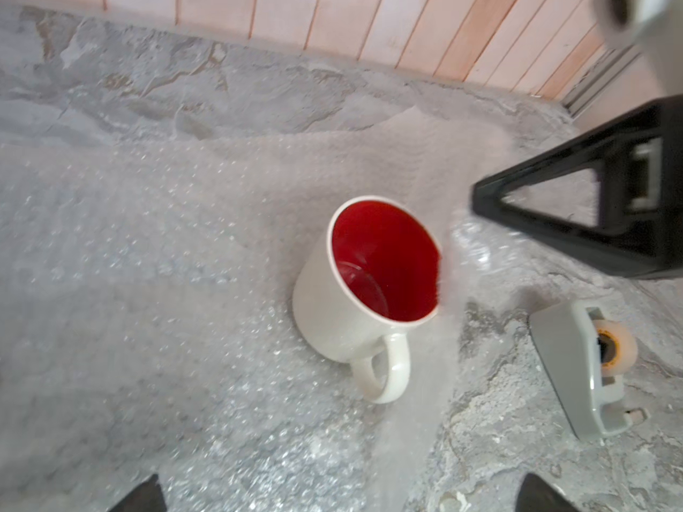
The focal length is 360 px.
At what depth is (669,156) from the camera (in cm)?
14.6

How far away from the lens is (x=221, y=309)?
0.242m

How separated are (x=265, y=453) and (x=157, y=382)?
0.075 metres

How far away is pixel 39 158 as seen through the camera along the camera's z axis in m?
0.243

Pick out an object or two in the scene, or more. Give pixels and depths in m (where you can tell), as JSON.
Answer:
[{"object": "grey tape dispenser", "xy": [579, 370], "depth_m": 0.307}, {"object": "white mug", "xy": [323, 305], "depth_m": 0.222}, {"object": "clear bubble wrap", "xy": [167, 270]}]

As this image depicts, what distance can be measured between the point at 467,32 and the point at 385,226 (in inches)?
15.35

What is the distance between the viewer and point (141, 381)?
0.667 ft

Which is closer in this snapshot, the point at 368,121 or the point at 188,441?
the point at 188,441

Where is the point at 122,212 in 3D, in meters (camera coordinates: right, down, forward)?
(-0.149, -0.027, 0.247)

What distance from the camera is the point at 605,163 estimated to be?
17.1 centimetres

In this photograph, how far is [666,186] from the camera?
0.475 ft

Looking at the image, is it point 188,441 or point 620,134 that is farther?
point 188,441

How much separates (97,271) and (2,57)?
17.7cm

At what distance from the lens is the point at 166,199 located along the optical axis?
26.5 cm

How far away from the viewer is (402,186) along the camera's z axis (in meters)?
0.378

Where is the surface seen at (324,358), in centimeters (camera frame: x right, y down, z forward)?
(-1.2, 7.0, 25.3)

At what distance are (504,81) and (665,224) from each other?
54.7 centimetres
